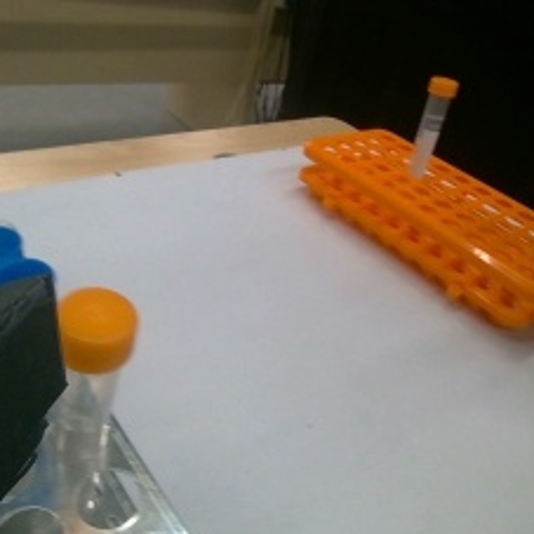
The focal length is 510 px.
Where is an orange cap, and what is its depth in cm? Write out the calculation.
Position in the image: (97, 314)
Edges: (97, 288), (97, 372)
Apparent span = 372 - 288 = 84 px
True span ≈ 2.2 cm
Distance = focal length * true span / apparent span = 510 * 2.2 / 84 = 13.4 cm
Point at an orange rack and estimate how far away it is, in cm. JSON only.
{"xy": [506, 259], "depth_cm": 36.8}
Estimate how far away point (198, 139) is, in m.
0.586
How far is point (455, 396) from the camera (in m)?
0.317
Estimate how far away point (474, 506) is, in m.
0.257
